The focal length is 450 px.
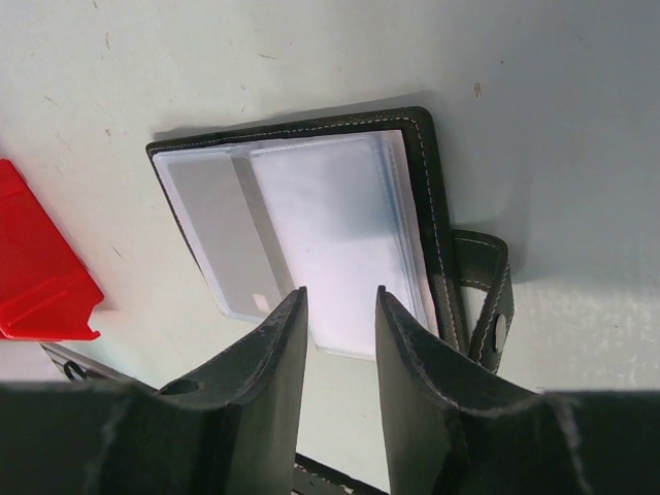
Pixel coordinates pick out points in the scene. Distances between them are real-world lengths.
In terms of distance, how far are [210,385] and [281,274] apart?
12.8 centimetres

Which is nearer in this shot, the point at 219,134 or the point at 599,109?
the point at 599,109

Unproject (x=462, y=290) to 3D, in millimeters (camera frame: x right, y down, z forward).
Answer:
(46, 15, 152)

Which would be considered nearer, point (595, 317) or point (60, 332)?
point (595, 317)

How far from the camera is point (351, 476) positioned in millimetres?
289

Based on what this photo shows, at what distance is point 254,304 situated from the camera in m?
0.228

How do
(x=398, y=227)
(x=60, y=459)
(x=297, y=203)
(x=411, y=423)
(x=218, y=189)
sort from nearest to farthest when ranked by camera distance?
(x=60, y=459), (x=411, y=423), (x=398, y=227), (x=297, y=203), (x=218, y=189)

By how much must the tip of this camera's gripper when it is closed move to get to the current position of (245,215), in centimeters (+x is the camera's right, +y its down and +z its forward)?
(-4.0, -3.1, 4.4)

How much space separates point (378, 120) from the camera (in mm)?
135

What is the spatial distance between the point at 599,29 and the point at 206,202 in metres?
0.163

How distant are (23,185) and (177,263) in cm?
20.4

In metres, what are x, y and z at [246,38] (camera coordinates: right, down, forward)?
(-0.029, -0.074, 0.157)

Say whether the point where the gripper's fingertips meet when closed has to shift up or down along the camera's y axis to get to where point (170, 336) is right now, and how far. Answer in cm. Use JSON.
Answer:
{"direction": "down", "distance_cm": 5.6}

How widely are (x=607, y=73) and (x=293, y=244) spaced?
4.85 inches

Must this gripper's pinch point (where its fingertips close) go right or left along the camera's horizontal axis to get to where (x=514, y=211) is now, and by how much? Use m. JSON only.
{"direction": "right", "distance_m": 0.050}

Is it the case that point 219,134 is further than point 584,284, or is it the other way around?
point 219,134

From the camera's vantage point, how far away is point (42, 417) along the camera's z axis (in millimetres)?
32

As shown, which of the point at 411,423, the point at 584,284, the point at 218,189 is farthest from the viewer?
the point at 218,189

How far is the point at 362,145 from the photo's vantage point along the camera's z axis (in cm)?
14.2

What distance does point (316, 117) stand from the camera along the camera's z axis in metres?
0.156

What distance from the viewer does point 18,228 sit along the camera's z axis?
14.84 inches

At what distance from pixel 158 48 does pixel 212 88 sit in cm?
3.3

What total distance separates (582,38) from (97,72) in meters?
0.223

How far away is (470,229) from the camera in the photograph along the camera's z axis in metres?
0.140

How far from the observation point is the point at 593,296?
0.411 feet

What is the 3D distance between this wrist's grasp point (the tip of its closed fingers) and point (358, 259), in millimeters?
22

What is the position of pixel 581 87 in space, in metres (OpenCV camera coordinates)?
(0.059, -0.038, 0.102)
